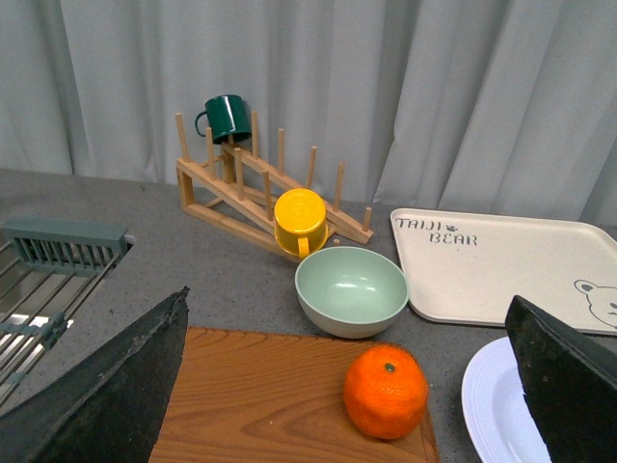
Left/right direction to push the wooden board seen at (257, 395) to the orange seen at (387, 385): right.
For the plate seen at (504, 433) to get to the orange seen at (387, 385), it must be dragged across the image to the left.
